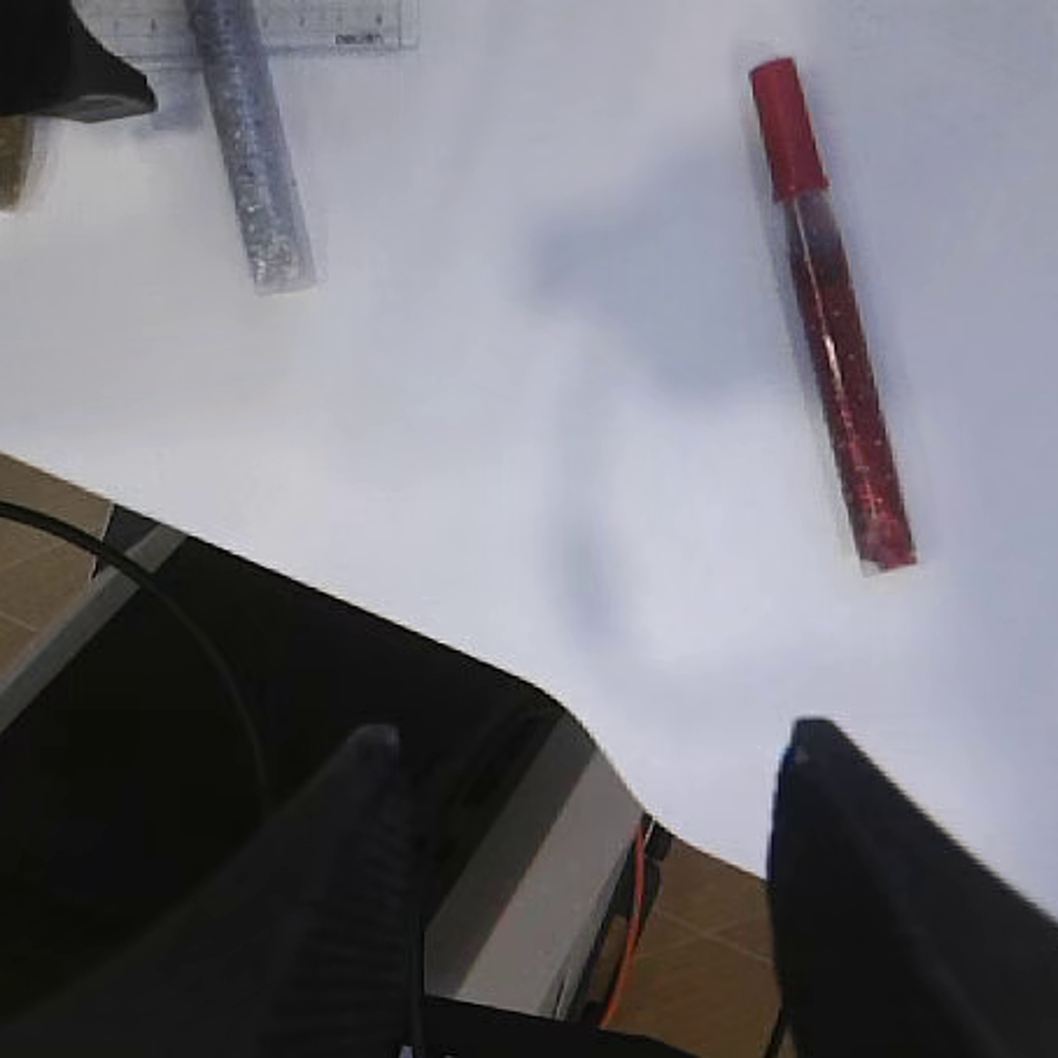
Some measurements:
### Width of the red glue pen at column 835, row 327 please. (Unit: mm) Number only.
14

